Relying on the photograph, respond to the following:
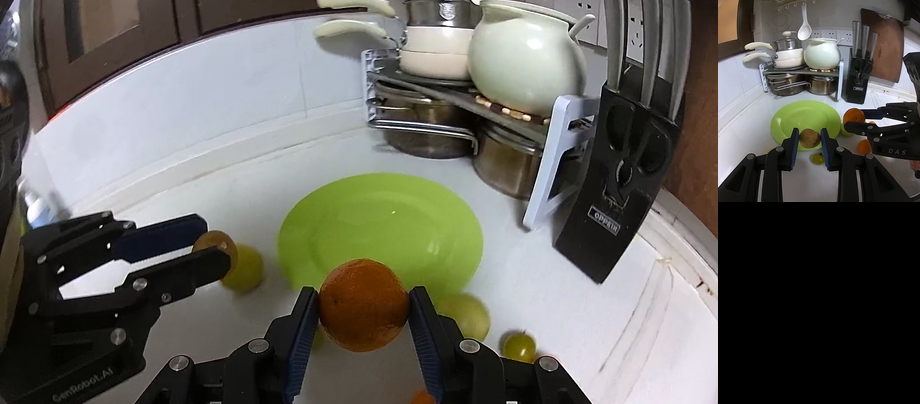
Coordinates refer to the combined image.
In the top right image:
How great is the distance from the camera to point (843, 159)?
6.4 centimetres

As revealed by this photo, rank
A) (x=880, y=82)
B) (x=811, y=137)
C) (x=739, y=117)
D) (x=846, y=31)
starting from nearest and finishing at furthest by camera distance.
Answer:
1. (x=811, y=137)
2. (x=739, y=117)
3. (x=846, y=31)
4. (x=880, y=82)

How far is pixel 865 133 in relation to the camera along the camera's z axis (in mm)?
111

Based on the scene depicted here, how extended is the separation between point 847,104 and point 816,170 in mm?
298

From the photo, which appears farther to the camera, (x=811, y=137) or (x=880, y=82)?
(x=880, y=82)

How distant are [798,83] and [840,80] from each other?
0.623ft

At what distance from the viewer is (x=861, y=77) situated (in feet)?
1.171

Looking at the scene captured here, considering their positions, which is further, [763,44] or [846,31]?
[846,31]

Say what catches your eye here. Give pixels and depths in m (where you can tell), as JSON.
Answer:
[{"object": "pot rack", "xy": [801, 72], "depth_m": 0.382}, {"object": "lime-green plate", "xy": [810, 112], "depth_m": 0.351}, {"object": "knife block", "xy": [858, 80], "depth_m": 0.371}, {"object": "cutting board", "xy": [886, 50]}, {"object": "orange", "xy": [853, 116], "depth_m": 0.150}, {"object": "brownish round fruit", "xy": [809, 138], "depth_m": 0.114}]

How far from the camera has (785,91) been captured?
1.447ft

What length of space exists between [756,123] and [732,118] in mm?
149

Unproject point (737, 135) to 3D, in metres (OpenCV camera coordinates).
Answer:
(-0.273, 0.116, 0.232)

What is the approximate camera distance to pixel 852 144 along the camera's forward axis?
0.789 ft

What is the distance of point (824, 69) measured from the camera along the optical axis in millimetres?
373

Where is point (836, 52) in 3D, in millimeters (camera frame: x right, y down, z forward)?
(69, -185, 340)

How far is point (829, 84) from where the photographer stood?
441mm

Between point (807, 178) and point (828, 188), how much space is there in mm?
53
